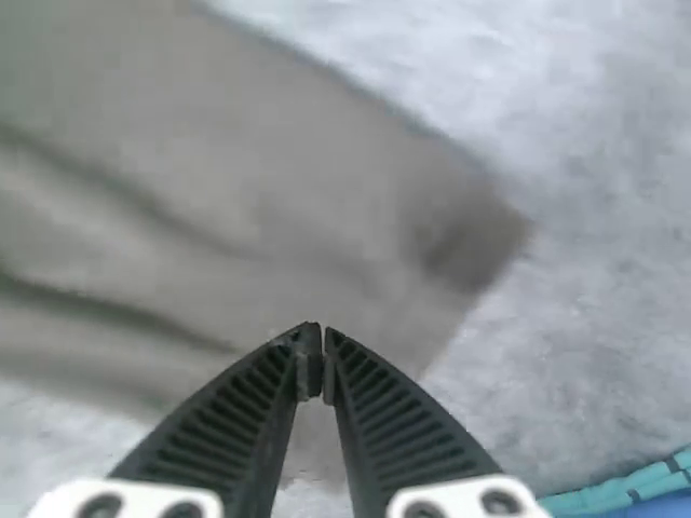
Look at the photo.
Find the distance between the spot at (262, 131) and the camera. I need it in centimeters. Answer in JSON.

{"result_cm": 15.5}

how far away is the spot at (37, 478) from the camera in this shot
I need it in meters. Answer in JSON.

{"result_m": 0.213}

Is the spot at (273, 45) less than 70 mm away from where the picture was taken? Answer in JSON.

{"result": false}

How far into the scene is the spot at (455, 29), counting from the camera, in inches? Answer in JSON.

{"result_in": 5.7}

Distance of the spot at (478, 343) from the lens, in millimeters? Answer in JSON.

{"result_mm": 188}

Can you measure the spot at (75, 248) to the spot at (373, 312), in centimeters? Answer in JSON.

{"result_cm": 10.7}

